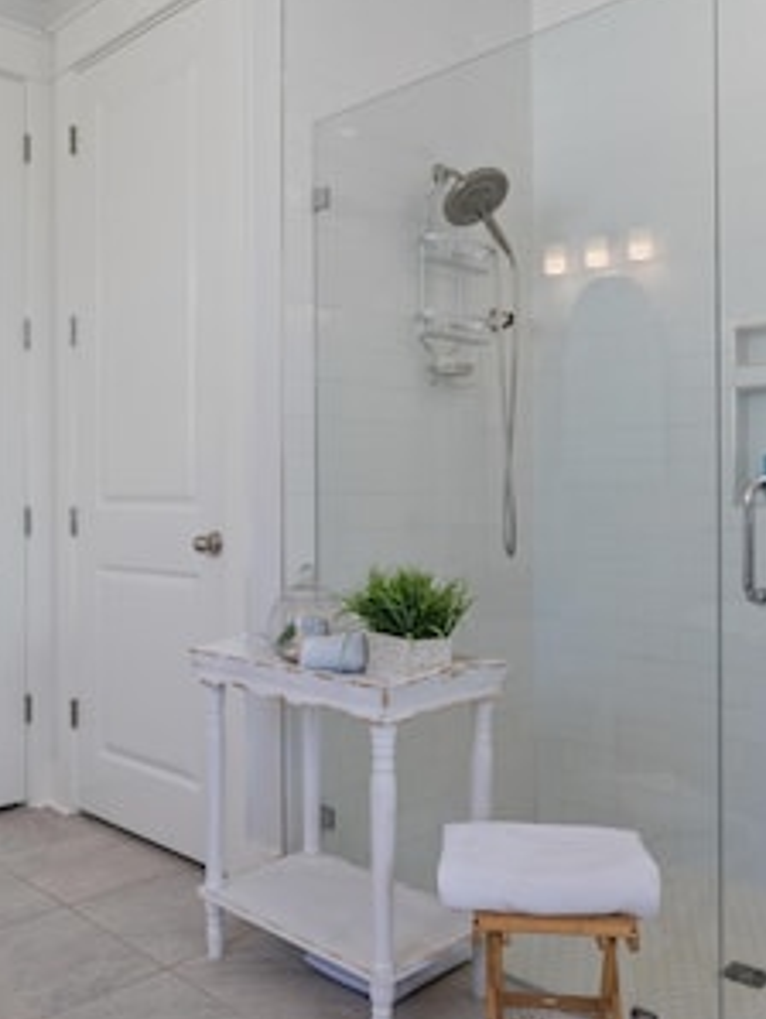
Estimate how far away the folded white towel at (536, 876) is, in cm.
157.0
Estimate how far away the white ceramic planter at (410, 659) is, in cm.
186.8
